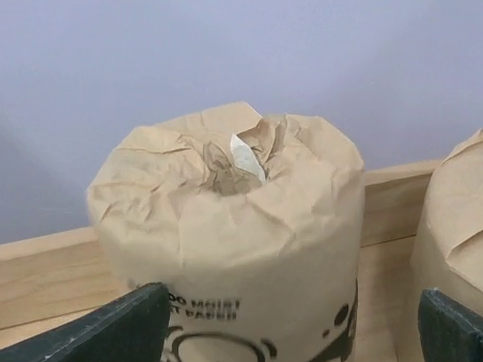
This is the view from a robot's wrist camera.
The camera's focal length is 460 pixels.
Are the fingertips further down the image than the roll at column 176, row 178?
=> yes
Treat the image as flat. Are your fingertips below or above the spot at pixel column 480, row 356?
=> above
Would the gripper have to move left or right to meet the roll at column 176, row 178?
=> left
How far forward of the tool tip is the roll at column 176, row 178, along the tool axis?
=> approximately 0.036 metres
